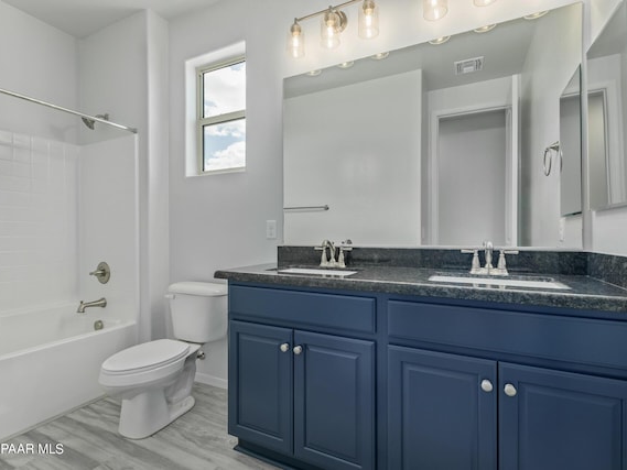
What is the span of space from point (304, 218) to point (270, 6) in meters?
1.40

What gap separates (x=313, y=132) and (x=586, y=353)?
5.41 feet

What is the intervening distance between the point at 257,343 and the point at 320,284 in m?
0.46

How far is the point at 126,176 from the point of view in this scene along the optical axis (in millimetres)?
2635

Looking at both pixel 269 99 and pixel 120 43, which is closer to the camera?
pixel 269 99

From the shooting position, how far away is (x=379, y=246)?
1.91m

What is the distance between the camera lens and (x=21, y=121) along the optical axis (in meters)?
2.58

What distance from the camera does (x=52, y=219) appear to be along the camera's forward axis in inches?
108

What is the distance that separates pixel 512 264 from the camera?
1614 millimetres

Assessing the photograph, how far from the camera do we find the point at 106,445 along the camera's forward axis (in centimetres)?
177

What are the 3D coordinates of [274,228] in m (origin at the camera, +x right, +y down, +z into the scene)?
(-0.25, -0.04, 2.23)

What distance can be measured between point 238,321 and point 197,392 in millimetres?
1073

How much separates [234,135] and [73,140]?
4.83 ft

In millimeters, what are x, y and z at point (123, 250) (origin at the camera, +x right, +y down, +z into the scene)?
(-1437, 117, 2629)

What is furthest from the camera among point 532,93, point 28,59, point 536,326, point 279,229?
point 28,59

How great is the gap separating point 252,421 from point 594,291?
4.77ft

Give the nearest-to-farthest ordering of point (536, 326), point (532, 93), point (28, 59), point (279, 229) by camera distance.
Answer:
point (536, 326)
point (532, 93)
point (279, 229)
point (28, 59)

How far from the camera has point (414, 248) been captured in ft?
5.96

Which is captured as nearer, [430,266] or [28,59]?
[430,266]

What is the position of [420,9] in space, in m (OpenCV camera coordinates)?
(0.56, -1.18, 1.83)

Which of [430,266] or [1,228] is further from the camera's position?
[1,228]

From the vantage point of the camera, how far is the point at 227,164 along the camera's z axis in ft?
8.44

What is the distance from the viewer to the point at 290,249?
7.01 ft
